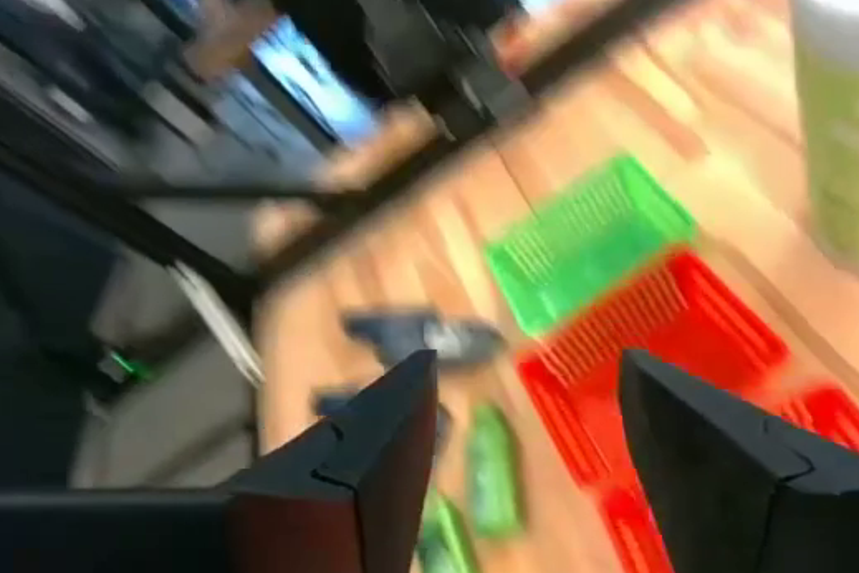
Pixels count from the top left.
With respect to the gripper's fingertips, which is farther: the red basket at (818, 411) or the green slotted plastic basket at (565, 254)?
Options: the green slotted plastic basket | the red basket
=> the green slotted plastic basket
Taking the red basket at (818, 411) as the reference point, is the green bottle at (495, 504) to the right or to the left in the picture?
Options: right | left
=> left
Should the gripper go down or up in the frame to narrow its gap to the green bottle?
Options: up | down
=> down
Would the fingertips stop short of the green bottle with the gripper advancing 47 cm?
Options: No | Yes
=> No
